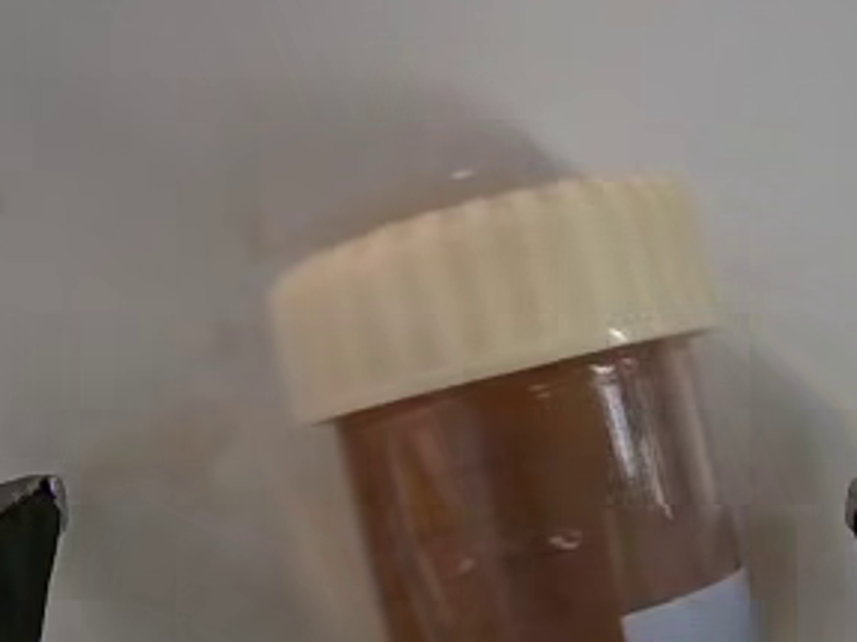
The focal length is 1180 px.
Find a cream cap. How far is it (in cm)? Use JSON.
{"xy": [524, 279], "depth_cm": 8.7}
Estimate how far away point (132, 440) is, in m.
0.108
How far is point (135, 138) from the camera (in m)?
0.107
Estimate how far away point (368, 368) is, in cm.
9.0
